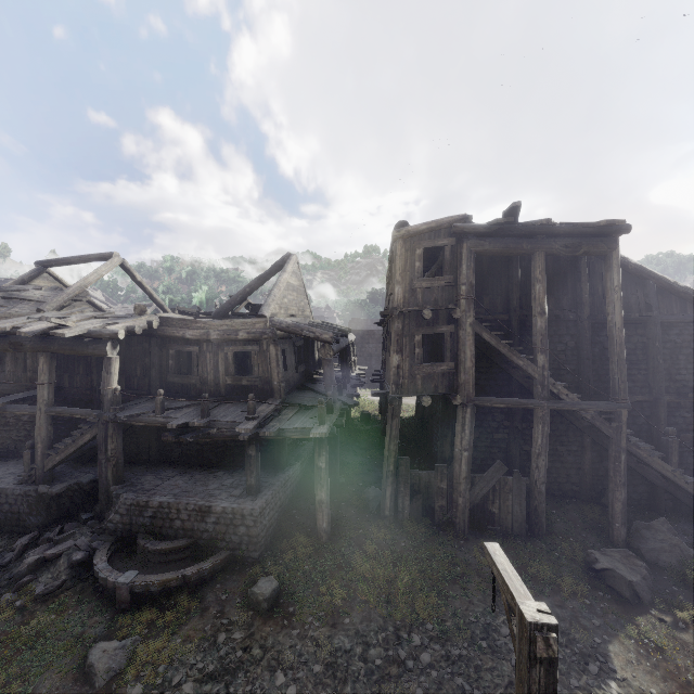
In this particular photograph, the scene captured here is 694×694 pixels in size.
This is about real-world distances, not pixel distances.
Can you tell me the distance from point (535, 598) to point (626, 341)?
9.50m

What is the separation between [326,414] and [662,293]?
42.6 ft

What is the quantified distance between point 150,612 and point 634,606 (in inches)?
468

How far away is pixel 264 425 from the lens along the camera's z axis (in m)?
10.6

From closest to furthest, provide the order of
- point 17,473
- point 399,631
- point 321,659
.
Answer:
point 321,659 < point 399,631 < point 17,473

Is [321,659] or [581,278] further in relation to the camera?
[581,278]

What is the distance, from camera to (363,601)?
28.5 feet

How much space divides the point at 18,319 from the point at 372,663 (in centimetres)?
1522

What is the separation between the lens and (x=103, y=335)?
36.1ft

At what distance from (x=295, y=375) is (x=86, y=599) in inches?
378

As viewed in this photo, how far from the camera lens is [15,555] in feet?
32.3

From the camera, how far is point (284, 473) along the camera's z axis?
12.3m

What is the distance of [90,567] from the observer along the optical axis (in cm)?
965

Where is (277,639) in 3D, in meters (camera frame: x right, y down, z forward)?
(-1.57, 6.56, 7.79)

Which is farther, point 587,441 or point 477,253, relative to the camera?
point 587,441

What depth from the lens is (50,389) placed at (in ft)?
37.9

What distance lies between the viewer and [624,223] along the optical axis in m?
9.79

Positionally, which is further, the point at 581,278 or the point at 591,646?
the point at 581,278

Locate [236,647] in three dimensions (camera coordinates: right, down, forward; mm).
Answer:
(-2416, 6606, 7617)

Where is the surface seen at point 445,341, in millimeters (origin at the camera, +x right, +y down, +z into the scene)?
(3195, -194, 11297)

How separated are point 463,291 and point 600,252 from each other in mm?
4326

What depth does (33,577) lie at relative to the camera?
9.10 m

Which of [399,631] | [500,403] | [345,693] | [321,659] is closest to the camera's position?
[345,693]
